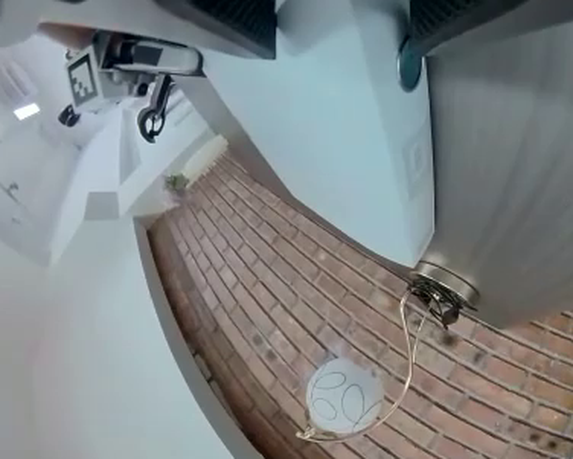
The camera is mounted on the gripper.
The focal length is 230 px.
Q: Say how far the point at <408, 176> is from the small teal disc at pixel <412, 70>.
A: 60 mm
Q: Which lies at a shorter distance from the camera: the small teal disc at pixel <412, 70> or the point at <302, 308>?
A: The small teal disc at pixel <412, 70>
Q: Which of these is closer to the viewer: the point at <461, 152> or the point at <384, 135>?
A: The point at <384, 135>
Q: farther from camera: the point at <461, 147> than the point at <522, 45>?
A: Yep
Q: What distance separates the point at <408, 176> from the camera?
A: 117 mm
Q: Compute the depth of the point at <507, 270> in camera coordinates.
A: 223 mm
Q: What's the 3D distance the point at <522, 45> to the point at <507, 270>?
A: 288 mm
